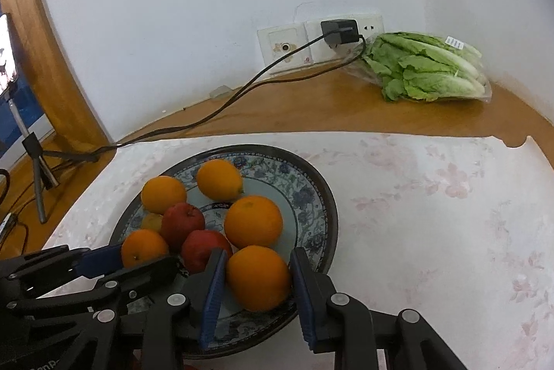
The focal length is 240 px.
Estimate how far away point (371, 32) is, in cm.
36.7
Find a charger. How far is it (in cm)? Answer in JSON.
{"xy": [336, 31], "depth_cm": 30.2}
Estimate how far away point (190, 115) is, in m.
0.369
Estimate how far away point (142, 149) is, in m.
0.316
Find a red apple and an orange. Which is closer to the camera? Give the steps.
Red apple: pixel (183, 219), depth: about 14.9 cm
Orange: pixel (257, 273), depth: about 10.3 cm
Comparison: 10.3 < 14.9
Closer: orange
